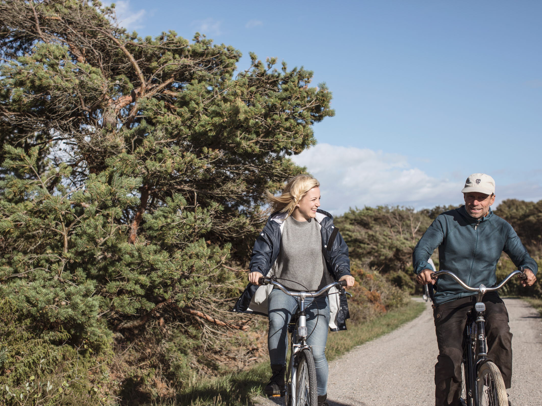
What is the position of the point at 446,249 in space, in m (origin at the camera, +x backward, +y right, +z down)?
(-3.59, 1.40, 0.37)

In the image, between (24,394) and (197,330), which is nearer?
(24,394)

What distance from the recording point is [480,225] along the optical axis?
3533 millimetres

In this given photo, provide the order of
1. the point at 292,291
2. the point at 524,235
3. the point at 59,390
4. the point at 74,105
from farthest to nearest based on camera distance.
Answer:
1. the point at 524,235
2. the point at 74,105
3. the point at 59,390
4. the point at 292,291

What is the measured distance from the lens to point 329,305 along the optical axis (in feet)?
12.1

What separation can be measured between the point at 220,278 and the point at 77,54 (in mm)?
6108

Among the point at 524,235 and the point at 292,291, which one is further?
the point at 524,235

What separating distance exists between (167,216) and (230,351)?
3728mm

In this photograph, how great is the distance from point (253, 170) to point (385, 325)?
7.44 metres

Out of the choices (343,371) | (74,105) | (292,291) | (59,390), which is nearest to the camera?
(292,291)

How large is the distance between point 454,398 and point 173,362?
7.21m

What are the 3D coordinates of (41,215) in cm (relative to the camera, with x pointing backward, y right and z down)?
(-717, -372, 20)

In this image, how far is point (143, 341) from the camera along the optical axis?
9.80 m

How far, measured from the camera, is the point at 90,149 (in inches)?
359

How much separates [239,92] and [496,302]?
6.74m

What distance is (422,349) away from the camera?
9365 mm

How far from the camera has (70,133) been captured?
9.54 m

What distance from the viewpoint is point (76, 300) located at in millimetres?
6771

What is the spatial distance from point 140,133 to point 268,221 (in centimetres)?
623

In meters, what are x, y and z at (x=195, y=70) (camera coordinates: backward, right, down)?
(-10.34, -1.75, -3.07)

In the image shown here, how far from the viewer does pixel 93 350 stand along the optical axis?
7714mm

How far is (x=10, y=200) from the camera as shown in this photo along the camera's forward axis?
8082 mm

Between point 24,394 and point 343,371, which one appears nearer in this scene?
point 24,394
